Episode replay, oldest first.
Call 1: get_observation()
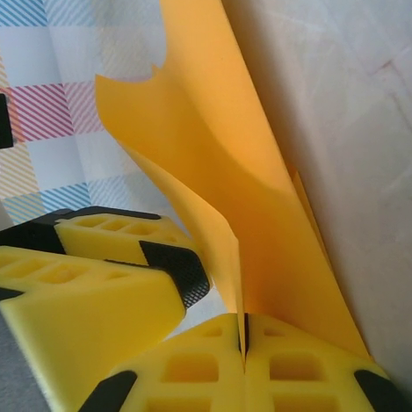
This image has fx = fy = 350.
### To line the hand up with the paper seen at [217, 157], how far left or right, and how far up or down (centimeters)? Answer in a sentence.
It needs 0.8 centimeters to the left and 4.2 centimeters up.

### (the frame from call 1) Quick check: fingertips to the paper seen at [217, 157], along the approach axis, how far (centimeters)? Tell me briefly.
Around 2.2 centimeters to go.

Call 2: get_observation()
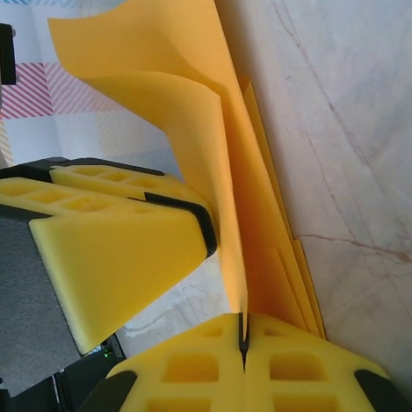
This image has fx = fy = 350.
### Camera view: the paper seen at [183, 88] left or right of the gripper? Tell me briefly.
Left.

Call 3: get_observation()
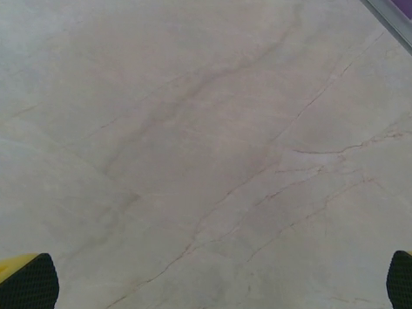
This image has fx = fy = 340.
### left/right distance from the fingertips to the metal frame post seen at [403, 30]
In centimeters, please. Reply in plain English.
Roughly 13.5 centimeters to the right for the metal frame post seen at [403, 30].

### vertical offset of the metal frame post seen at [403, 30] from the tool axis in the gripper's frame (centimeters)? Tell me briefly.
A correction of 3.5 centimeters up.

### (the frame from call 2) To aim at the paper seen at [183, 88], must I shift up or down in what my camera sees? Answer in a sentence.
Shift up.

